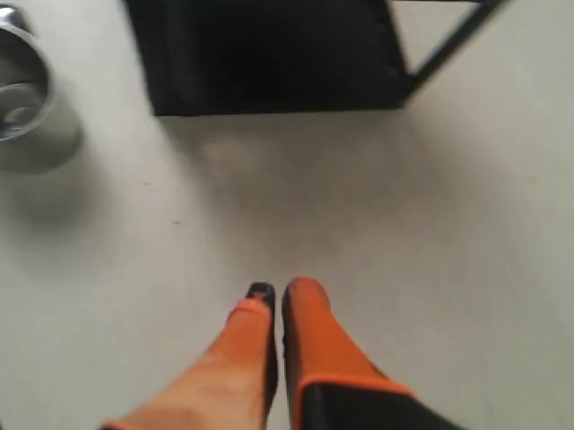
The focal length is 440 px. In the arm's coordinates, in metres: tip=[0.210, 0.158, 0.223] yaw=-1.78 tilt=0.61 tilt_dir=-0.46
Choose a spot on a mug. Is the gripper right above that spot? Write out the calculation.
Mug: at (24, 98)
Going straight down, the gripper lands at: (225, 305)
Offset right in the image ≈ -0.160 m
Offset up in the image ≈ 0.151 m
Image right, in the arm's axes = (cos(yaw), sin(yaw)) = (cos(-1.78), sin(-1.78)) = (-0.208, -0.978)
Image up, in the arm's axes = (-sin(yaw), cos(yaw)) = (0.978, -0.208)
Move = offset right × image right + offset up × image up = -0.160 × (-0.208, -0.978) + 0.151 × (0.978, -0.208) = (0.181, 0.125) m
Target = tip + move = (0.210, 0.158) + (0.181, 0.125) = (0.391, 0.283) m
Length of the move = √(0.181² + 0.125²) = 0.220 m
Lined up (within 0.02 m)? 0.220 ≥ 0.02, so no
